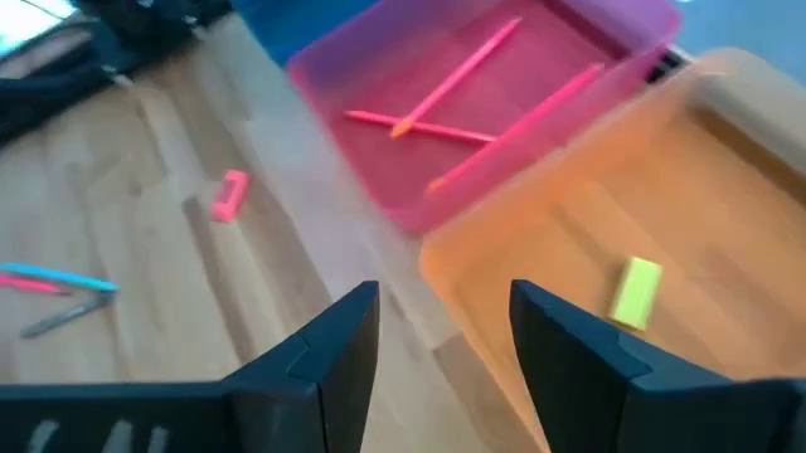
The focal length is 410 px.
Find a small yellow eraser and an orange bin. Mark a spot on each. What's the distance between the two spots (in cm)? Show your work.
Small yellow eraser: pixel (631, 310), depth ≈ 26.9 cm
Orange bin: pixel (673, 188), depth ≈ 30.3 cm
Offset in the image plane ≈ 9.8 cm
Depth offset = 30.3 - 26.9 = 3.4 cm
Straight-line distance = √(offset in the image plane² + depth offset²) = √(9.8² + 3.4²) = 10.4 cm
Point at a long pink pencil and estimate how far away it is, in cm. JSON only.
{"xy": [460, 73], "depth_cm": 38.3}
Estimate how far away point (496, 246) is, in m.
0.313
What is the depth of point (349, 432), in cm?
7.4
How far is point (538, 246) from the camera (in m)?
0.307
